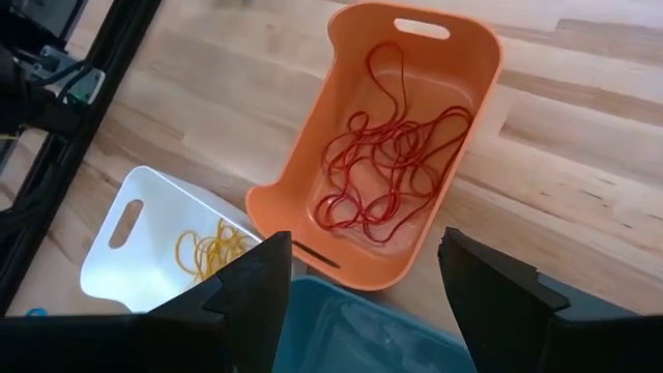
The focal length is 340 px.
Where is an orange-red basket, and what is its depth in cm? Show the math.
Pixel: (454, 62)
Edges: (314, 107), (452, 173)
Span in the image = sqrt((452 - 314)^2 + (173 - 107)^2) = 153 px
True span: about 13.6 cm
Distance = focal length * true span / span in the image = 340 * 13.6 / 153 = 30.2 cm
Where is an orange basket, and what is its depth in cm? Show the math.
Pixel: (355, 196)
Edges: (314, 107), (452, 173)
Span in the image = sqrt((452 - 314)^2 + (173 - 107)^2) = 153 px
True span: about 13.6 cm
Distance = focal length * true span / span in the image = 340 * 13.6 / 153 = 30.2 cm
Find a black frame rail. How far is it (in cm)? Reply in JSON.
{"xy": [26, 219], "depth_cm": 46.8}
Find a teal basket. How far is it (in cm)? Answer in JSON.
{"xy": [346, 336], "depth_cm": 29.9}
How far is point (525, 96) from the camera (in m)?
0.287
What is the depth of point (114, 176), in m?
0.465
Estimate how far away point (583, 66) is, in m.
0.274
